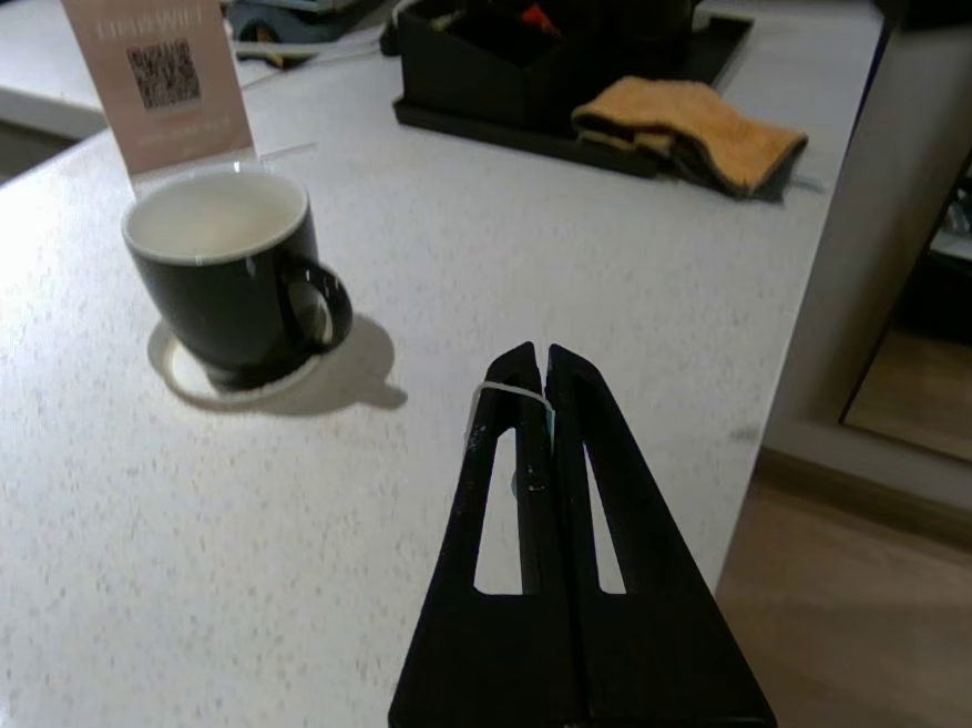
gripper aperture needed for the black cup at 220,234? (Unit: mm) Answer in a sentence. The real width of the black cup at 220,234 is roughly 85 mm.
Next: the QR-code sign or the white saucer, which is closer to the camera? Answer in a sentence. Between the white saucer and the QR-code sign, the nearer to the camera turns out to be the white saucer.
Can you estimate how wide the QR-code sign actually is? (Unit: mm) Answer in a sentence. To grasp the QR-code sign, the gripper must open about 41 mm.
